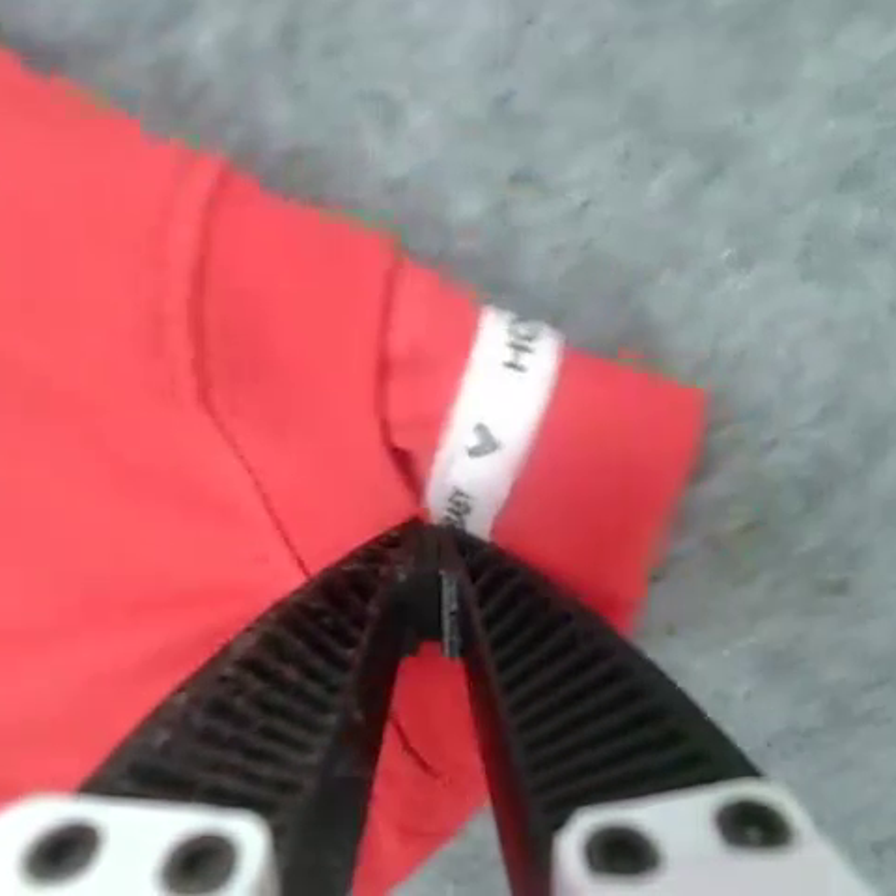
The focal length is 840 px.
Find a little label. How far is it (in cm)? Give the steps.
Position in the image: (493, 422)
Edge pixels: (452, 410), (532, 437)
Size in the image = sqrt((532 - 452)**2 + (437 - 410)**2) = 84 px
True size ~ 1.2 cm
Distance from the camera = focal length * true size / size in the image = 840 * 1.2 / 84 = 12.0 cm
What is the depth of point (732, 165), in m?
0.10
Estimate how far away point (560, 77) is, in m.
0.10
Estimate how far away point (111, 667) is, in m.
0.13
